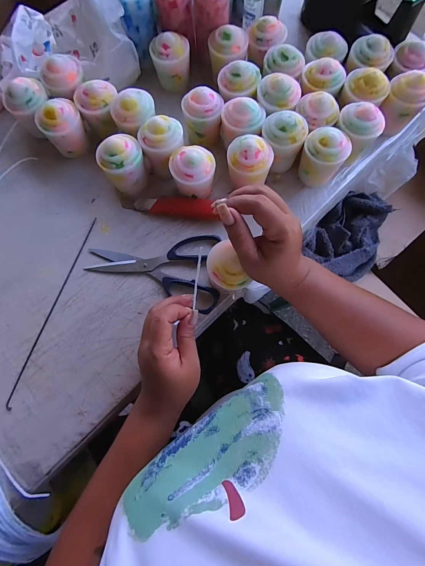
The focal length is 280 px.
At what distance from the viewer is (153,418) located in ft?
0.952

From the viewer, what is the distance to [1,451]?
0.319m

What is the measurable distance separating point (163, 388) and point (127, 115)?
33.9cm

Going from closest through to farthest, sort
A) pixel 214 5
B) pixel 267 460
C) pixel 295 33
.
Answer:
pixel 267 460
pixel 214 5
pixel 295 33

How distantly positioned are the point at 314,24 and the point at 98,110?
1.270 ft

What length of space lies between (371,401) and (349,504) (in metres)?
0.072

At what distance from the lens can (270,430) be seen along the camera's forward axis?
0.222 meters

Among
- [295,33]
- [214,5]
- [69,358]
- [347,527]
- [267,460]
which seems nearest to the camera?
[347,527]

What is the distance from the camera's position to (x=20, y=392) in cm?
33.6

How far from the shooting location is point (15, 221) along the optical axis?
0.393 m

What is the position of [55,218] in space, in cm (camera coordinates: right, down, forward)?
(-22.1, -9.0, 39.4)

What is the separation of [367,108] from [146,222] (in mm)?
316

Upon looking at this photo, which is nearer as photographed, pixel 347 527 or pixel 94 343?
pixel 347 527

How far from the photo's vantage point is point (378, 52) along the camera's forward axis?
37.6 centimetres

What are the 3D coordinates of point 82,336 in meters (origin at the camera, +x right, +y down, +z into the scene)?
(-0.163, 0.067, 0.351)

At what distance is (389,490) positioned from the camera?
0.164m

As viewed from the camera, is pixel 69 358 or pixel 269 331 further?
pixel 269 331

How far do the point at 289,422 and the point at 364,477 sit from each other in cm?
5.8

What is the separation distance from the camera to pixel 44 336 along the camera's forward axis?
35.2cm

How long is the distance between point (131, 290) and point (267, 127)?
27.3 cm

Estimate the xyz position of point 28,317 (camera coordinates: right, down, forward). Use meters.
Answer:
(-0.237, 0.045, 0.360)

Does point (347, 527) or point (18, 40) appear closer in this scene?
point (347, 527)

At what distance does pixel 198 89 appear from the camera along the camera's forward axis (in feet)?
1.210
